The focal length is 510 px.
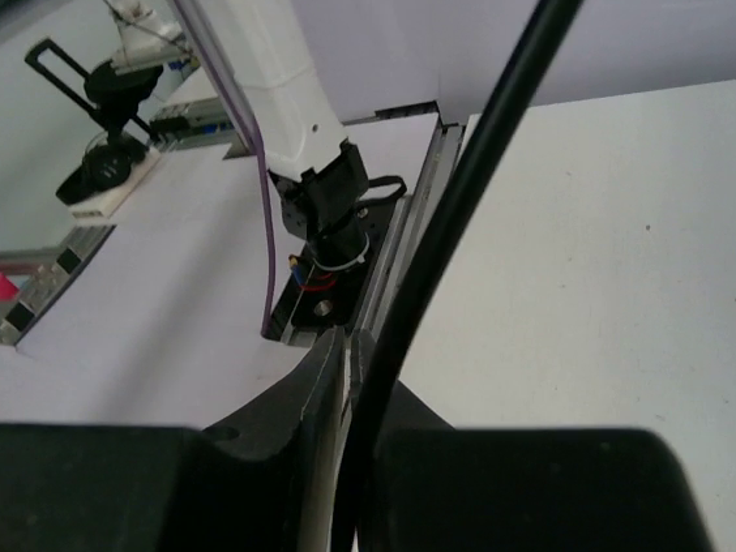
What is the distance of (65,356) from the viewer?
0.632 meters

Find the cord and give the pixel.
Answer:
[473,184]

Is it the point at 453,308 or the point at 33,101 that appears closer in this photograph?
the point at 453,308

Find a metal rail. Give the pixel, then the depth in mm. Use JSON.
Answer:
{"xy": [402, 243], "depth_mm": 589}

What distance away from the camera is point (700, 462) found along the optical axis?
0.329 m

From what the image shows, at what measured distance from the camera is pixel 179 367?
553 mm

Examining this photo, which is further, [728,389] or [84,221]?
[84,221]

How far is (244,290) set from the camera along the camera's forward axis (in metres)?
0.611

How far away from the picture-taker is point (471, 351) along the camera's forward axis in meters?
0.447

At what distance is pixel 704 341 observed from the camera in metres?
0.386

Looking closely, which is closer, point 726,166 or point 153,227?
point 726,166

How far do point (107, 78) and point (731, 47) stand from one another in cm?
168.5

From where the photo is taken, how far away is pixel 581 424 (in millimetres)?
371

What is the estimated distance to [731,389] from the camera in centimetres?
35.5

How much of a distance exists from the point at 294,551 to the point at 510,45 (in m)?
0.721

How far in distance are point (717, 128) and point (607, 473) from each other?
65.0 cm

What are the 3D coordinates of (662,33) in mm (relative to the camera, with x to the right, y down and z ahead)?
(354, -292, 610)

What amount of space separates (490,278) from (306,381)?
41.9 cm

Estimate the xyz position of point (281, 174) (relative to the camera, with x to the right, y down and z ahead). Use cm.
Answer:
(-7.8, -9.2, 46.3)
